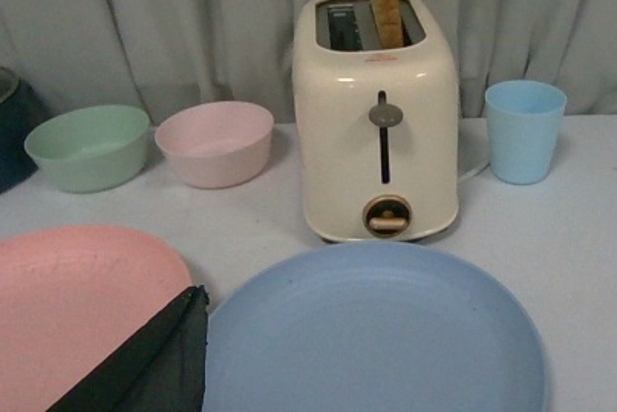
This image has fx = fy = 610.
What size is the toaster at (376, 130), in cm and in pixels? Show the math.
Physical size: about 18.0 cm
Opposite edges: (374, 24), (379, 237)
Size in the image = sqrt((379 - 374)^2 + (237 - 24)^2) = 213 px
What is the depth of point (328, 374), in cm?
39.5
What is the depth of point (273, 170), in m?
0.62
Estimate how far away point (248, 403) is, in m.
0.37
